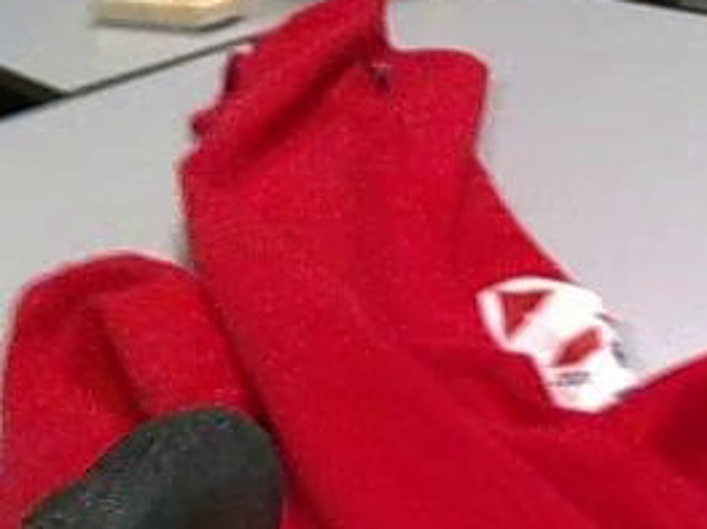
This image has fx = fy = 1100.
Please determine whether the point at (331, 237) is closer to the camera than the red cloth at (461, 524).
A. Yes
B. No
B.
